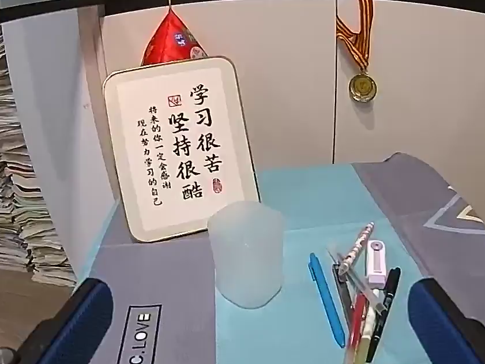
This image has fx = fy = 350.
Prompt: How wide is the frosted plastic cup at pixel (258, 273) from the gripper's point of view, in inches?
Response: My estimate is 2.8 in.

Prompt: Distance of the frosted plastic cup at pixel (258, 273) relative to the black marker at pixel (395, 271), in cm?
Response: That's roughly 17.3 cm.

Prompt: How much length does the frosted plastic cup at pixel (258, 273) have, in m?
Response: Best guess, 0.117 m.

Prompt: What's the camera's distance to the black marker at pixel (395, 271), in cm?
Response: That's 39.8 cm.

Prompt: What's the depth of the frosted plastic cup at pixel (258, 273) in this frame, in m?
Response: The camera is 0.348 m from the frosted plastic cup at pixel (258, 273).

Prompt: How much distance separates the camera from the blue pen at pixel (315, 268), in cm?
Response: Roughly 41.1 cm from the viewpoint.

